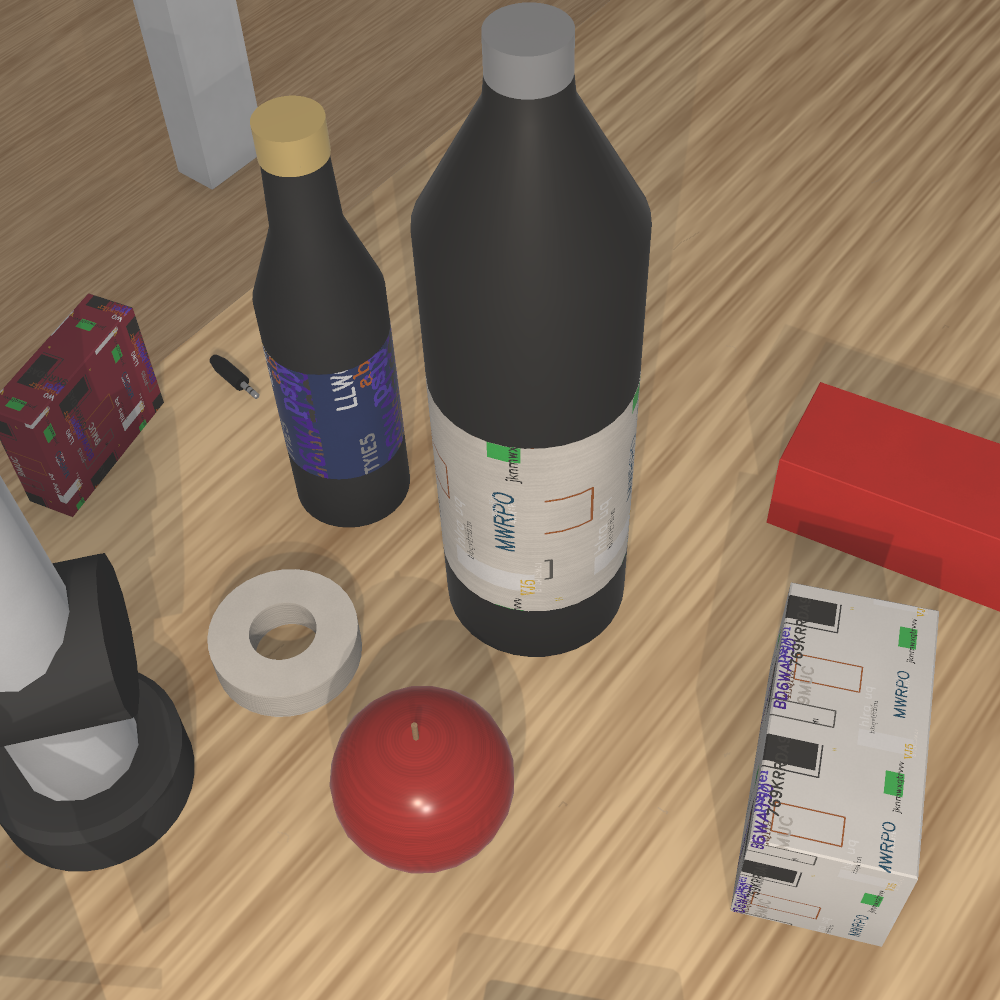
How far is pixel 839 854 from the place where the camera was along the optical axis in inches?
20.24

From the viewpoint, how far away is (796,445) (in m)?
0.664

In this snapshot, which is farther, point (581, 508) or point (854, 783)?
point (581, 508)

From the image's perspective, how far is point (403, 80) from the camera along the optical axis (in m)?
2.351

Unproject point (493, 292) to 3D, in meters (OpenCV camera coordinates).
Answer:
(-0.002, -0.072, 0.472)

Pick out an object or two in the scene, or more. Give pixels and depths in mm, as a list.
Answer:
- bottle (532,345): 487 mm

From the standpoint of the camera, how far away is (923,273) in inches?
31.86

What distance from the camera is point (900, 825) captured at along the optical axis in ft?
1.708

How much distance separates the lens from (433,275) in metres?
0.484

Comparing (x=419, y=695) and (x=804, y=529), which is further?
(x=804, y=529)

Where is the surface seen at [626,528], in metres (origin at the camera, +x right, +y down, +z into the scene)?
(0.058, 0.013, 0.623)

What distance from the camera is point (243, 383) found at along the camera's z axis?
761 mm

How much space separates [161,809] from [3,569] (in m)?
0.179

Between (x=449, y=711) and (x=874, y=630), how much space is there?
181mm

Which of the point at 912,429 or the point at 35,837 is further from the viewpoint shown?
the point at 912,429

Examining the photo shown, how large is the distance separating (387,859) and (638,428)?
0.289m

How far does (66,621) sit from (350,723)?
0.130m

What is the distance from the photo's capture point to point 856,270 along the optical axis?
2.665ft
